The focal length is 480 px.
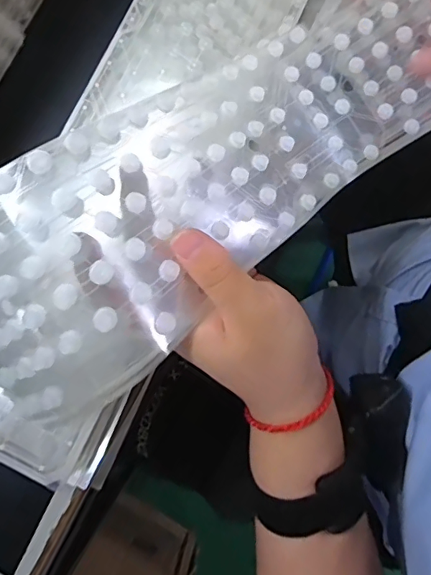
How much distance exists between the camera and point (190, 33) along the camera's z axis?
1.062 feet

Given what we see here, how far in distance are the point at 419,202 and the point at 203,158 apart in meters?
0.42

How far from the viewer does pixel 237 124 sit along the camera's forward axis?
0.28 meters

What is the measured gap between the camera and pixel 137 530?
1125 millimetres

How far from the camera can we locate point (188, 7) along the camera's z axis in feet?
1.06

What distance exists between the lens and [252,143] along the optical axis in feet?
0.93

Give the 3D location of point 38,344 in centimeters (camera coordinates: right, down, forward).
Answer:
(-8.2, 2.0, 25.3)

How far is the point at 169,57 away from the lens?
32.7 cm

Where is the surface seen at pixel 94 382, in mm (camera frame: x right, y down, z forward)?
(-56, 39, 258)

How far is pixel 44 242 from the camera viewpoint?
231 millimetres

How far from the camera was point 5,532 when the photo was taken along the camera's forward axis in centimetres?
41.2

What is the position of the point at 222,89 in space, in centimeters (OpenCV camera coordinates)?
(0.5, -12.6, 27.6)

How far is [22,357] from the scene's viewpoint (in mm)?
262
